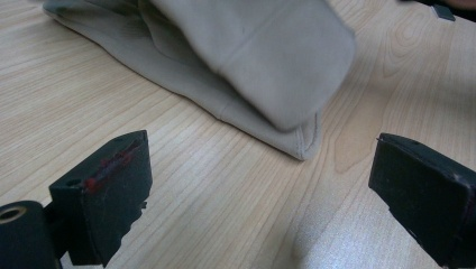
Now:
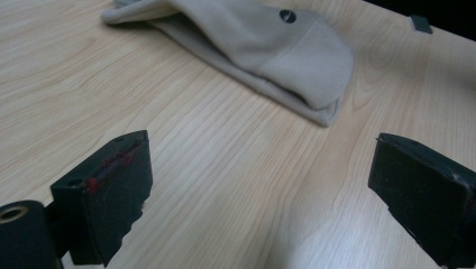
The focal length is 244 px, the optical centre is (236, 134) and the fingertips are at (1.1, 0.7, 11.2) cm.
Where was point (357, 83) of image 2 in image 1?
[386, 55]
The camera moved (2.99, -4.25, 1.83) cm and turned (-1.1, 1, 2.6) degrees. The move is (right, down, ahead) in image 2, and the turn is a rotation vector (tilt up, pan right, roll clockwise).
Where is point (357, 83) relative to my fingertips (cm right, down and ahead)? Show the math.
Same point in image 1: (386, 55)
Lens distortion: small
Without the rotation = (386, 55) rotated by (1.1, -1, -2.6) degrees = (377, 44)
Disparity in y = 44 − 83 = -39 px
Pixels from centre = 44 − 134 = -90 px
Depth = (focal length × move down − pixels from centre × move ahead) / disparity = (244 × (-4.25) − (-90) × 1.83) / (-39) = (-1037 − (-164.7)) / (-39) = -872.3 / (-39) = 22.4 cm
Right of the camera = (x − centre x) × depth / focal length = (357 − 236) × 22.4 / 244 = 11.1 cm
Down from the camera = (y − centre y) × depth / focal length = (83 − 134) × 22.4 / 244 = -4.7 cm
From the fingertips = (right, down, depth) − fingertips = (11.1, -4.7, 22.4) − (1.1, 0.7, 11.2) = (10.0, -5.4, 11.2) cm
Between the fingers? no
